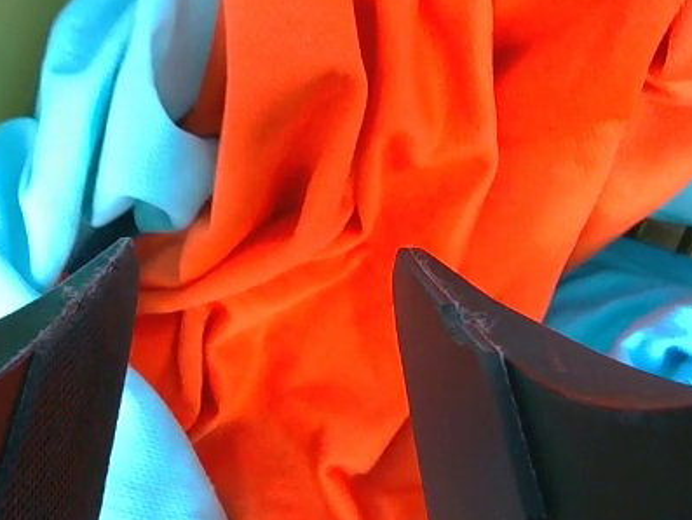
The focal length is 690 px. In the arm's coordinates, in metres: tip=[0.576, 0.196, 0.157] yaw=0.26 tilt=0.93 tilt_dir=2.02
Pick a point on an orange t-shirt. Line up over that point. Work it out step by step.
Orange t-shirt: pixel (487, 109)
Going straight down, the gripper lands at: (295, 253)
Error right in the image ≈ 0.046 m
Error up in the image ≈ 0.034 m
Image right, in the arm's axes = (cos(yaw), sin(yaw)) = (cos(0.26), sin(0.26)) = (0.966, 0.257)
Image up, in the arm's axes = (-sin(yaw), cos(yaw)) = (-0.257, 0.966)
Move = error right × image right + error up × image up = 0.046 × (0.966, 0.257) + 0.034 × (-0.257, 0.966) = (0.036, 0.045) m
Goal = tip + move = (0.576, 0.196) + (0.036, 0.045) = (0.612, 0.241) m
Distance to move = √(0.036² + 0.045²) = 0.058 m
Lined up before the move (within 0.02 m)? 0.058 ≥ 0.02, so no
